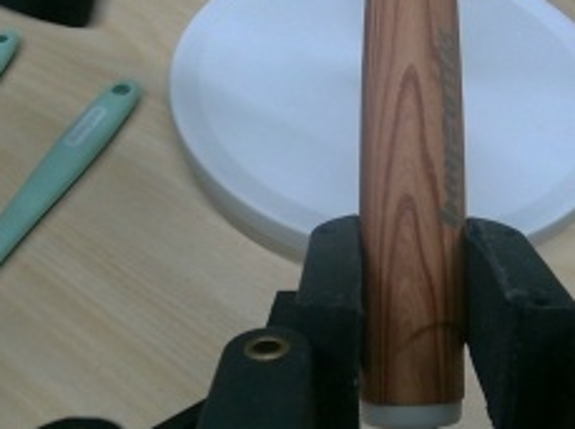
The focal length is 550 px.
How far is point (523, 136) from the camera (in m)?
0.24
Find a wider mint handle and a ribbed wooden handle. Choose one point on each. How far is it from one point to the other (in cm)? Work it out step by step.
Wider mint handle: pixel (71, 154), depth ≈ 21.8 cm
Ribbed wooden handle: pixel (413, 191), depth ≈ 8.8 cm
Difference in the image plane ≈ 12.8 cm
Depth difference = 21.8 - 8.8 = 13.0 cm
Distance = √(difference in the image plane² + depth difference²) = √(12.8² + 13.0²) = 18.2 cm
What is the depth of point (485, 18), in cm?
28.6
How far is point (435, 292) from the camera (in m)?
0.09
